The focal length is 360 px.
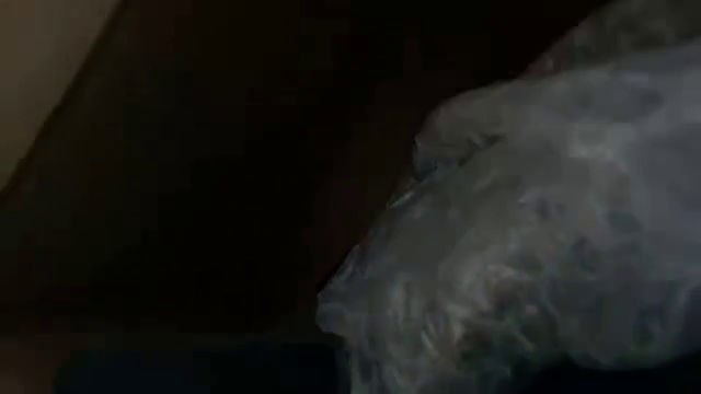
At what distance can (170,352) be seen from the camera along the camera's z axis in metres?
0.034

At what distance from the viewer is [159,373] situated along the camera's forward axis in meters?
0.033
